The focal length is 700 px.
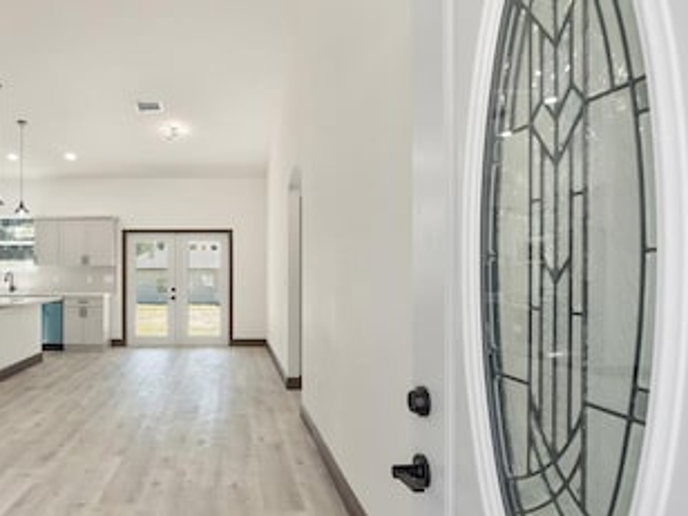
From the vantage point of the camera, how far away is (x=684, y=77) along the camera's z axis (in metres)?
0.72

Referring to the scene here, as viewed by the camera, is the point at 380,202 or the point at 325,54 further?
the point at 325,54

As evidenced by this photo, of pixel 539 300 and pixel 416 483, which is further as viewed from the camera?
pixel 416 483

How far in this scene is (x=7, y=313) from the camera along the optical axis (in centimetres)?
774

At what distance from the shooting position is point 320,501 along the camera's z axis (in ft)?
12.4

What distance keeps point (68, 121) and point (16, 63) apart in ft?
6.11

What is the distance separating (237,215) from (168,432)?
6996mm

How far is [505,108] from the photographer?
3.89 ft

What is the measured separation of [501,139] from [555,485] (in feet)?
1.75

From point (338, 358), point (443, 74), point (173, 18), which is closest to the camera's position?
point (443, 74)

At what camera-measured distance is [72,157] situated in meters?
10.4

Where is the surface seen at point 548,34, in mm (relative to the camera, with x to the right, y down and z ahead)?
(279, -316, 1082)

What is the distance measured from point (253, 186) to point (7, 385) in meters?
5.91

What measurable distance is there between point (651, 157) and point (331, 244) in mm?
3382

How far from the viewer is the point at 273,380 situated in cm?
805

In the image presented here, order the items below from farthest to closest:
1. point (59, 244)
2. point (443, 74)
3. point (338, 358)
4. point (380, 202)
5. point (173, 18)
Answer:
point (59, 244), point (173, 18), point (338, 358), point (380, 202), point (443, 74)

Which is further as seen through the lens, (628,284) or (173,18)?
(173,18)

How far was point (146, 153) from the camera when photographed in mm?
10481

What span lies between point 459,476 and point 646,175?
2.00ft

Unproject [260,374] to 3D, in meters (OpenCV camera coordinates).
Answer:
(-1.06, 1.44, 8.56)

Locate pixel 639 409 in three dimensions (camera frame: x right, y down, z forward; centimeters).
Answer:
(33, 17, 87)

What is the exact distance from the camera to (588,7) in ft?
3.21

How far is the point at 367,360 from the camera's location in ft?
10.4
